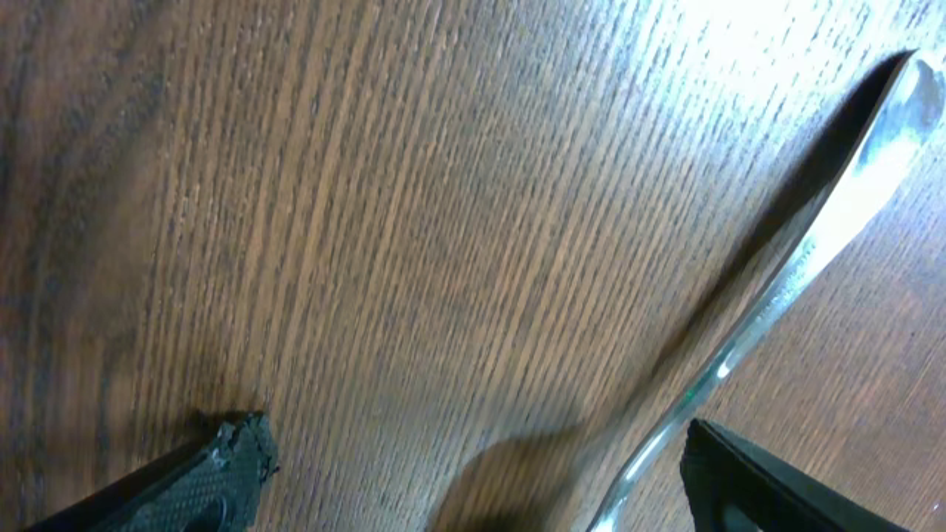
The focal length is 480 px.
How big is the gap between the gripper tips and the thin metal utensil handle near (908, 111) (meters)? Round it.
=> Approximately 0.11 m.
